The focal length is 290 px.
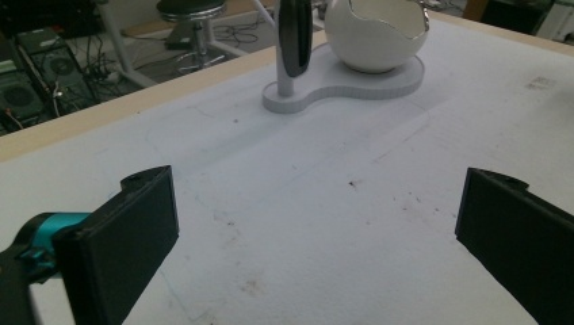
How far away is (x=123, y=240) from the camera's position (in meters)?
0.066

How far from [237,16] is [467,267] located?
9.906 ft

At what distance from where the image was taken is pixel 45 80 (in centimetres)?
139.7

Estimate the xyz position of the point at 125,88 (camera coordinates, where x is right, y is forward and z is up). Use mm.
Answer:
(-928, 1674, 424)

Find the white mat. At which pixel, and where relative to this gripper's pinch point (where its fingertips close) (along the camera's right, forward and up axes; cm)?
(305, 222), offset (0.5, 12.7, -4.2)

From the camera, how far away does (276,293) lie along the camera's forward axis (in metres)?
0.198

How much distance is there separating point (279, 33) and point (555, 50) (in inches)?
19.84

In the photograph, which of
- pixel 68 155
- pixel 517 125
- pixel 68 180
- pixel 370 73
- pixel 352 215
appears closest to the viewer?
pixel 352 215

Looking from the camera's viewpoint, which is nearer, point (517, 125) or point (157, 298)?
point (157, 298)

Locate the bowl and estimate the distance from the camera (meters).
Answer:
(377, 33), 0.341 meters

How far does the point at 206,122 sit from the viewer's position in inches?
13.52

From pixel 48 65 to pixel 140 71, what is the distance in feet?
1.912

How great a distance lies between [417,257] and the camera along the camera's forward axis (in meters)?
0.216

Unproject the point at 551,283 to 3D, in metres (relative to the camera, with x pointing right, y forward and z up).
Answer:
(0.058, 0.064, -0.027)

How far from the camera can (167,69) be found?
1935 mm

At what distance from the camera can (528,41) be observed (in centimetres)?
52.9

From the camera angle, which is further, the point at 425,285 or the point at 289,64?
the point at 289,64

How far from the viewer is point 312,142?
12.45 inches

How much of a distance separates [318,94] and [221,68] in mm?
197
